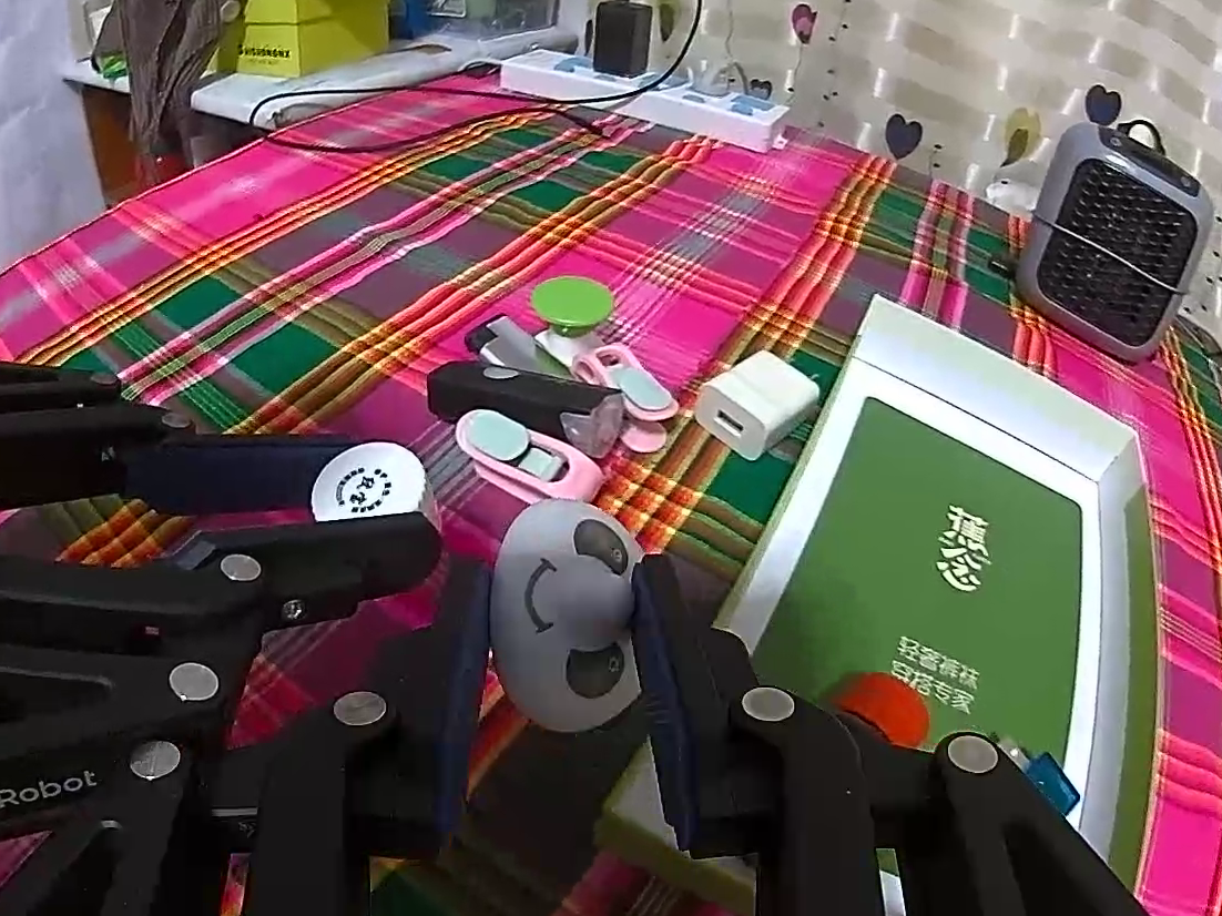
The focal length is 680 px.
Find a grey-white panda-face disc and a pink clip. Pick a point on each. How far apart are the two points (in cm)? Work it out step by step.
Grey-white panda-face disc: pixel (560, 589), depth ≈ 11.6 cm
Pink clip: pixel (505, 454), depth ≈ 21.7 cm
Offset across the image ≈ 2.4 cm
Depth offset = 21.7 - 11.6 = 10.1 cm
Total distance = sqrt(offset across the image^2 + depth offset^2) = sqrt(2.4^2 + 10.1^2) = 10.4 cm
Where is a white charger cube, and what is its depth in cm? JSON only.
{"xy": [764, 394], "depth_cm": 24.9}
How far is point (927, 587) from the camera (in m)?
0.20
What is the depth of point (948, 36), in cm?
53.2
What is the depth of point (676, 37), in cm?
70.9
